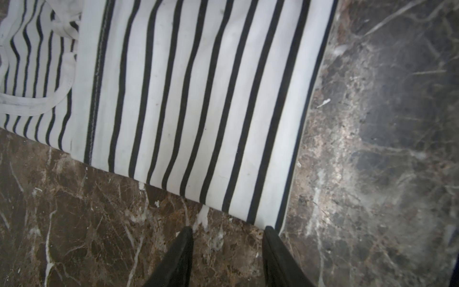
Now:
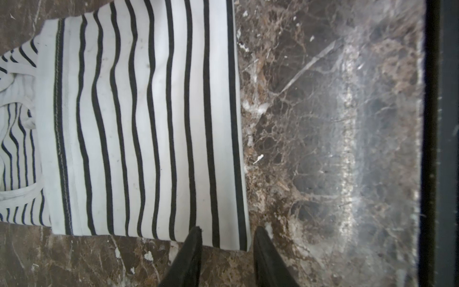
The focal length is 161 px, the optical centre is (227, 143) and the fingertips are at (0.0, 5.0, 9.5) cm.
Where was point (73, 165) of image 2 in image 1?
[107, 92]
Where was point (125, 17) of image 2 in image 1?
out of view
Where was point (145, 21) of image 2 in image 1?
out of view
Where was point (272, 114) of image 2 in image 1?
[349, 57]
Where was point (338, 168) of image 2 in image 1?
[410, 122]
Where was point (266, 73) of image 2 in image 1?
[352, 12]
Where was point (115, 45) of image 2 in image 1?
out of view
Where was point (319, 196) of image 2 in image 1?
[382, 147]
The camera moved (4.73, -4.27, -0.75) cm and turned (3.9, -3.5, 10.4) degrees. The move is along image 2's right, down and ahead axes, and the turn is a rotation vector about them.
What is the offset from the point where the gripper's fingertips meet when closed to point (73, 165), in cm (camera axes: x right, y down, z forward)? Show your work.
In image 1: (107, 92)
Lens distortion: small, but non-square pixels can throw off triangulation
Estimated depth ≈ 16.9 cm
Right of the camera = (x - centre x) * depth / focal length = (73 - 227) * 16.9 / 161 = -16.2 cm
Down from the camera = (y - centre y) * depth / focal length = (165 - 143) * 16.9 / 161 = 2.3 cm
Offset = (right, down, depth) - fingertips = (-16.2, 2.3, 16.9) - (0.0, 5.0, 9.5) = (-16.2, -2.7, 7.4) cm
If I closed now, would that point be between the fingertips? no
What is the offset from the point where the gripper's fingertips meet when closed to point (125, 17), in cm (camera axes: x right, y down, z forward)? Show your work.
In image 1: out of view, so can't triangulate
Estimated depth ≈ 14.7 cm
Right of the camera ≈ -9.4 cm
Down from the camera ≈ -10.8 cm
Offset = (right, down, depth) - fingertips = (-9.4, -10.8, 14.7) - (0.0, 5.0, 9.5) = (-9.4, -15.8, 5.2) cm
If I closed now, would that point be between the fingertips? no
